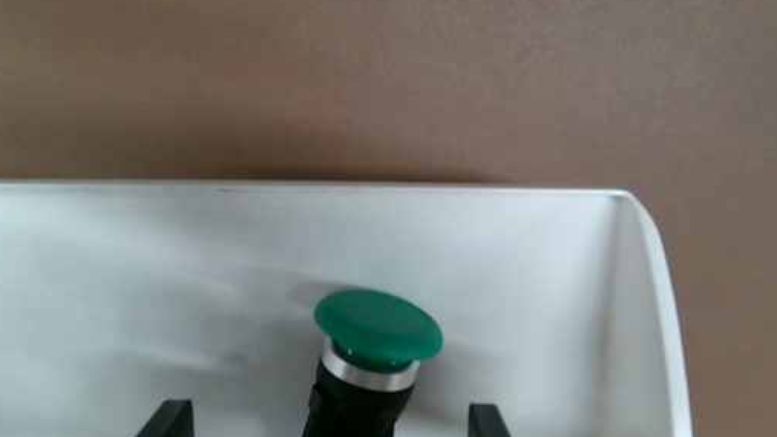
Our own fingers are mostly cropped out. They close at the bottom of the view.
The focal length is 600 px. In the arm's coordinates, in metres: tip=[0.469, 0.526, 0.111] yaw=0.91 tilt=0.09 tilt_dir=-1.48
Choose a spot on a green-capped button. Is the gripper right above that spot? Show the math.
Green-capped button: at (374, 379)
Going straight down, the gripper lands at: (339, 411)
Error right in the image ≈ 0.010 m
Error up in the image ≈ 0.009 m
Image right, in the arm's axes = (cos(yaw), sin(yaw)) = (cos(0.91), sin(0.91)) = (0.614, 0.790)
Image up, in the arm's axes = (-sin(yaw), cos(yaw)) = (-0.790, 0.614)
Move = error right × image right + error up × image up = 0.010 × (0.614, 0.790) + 0.009 × (-0.790, 0.614) = (-0.001, 0.013) m
New position = tip + move = (0.469, 0.526) + (-0.001, 0.013) = (0.468, 0.539) m
Distance to move = √((-0.001)² + 0.013²) = 0.013 m
Lined up (within 0.02 m)? 0.013 < 0.02, so yes
